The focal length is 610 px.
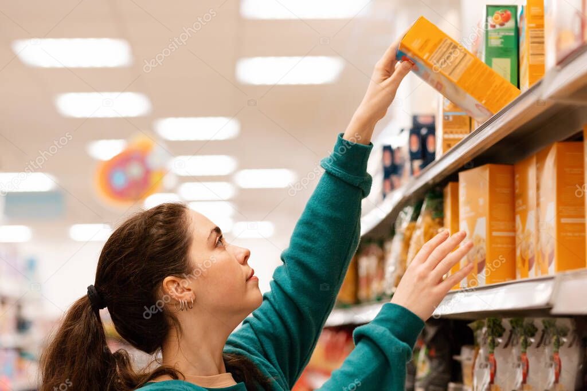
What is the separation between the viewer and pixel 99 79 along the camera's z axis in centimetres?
552

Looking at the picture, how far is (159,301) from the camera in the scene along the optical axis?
4.80 feet

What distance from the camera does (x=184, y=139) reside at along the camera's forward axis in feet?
24.1

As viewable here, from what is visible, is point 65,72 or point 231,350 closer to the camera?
point 231,350

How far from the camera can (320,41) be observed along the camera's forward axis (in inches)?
187

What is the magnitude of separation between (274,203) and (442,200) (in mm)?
8965

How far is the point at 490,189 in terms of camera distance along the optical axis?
151 centimetres

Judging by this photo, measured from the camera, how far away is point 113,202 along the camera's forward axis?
6.73 m

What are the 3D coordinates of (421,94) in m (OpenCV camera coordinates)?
(0.70, -0.55, 3.34)

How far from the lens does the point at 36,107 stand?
20.4ft

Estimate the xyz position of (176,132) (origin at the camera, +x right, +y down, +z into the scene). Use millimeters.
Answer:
(-1344, -726, 7078)

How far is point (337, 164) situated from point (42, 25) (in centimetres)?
374

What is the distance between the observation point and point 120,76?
18.0 feet

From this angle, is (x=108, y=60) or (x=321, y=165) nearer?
(x=321, y=165)

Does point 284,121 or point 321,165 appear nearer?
point 321,165

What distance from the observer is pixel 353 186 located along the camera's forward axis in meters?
1.53

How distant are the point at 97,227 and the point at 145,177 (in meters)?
6.17

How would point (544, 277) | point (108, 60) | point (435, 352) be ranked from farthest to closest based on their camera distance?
point (108, 60), point (435, 352), point (544, 277)

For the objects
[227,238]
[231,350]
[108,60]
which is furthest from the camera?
[227,238]

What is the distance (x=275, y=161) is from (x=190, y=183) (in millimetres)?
1764

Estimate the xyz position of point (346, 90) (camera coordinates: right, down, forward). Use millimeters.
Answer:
(507, -1008, 5871)

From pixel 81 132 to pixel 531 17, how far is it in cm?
633

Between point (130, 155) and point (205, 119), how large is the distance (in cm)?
112
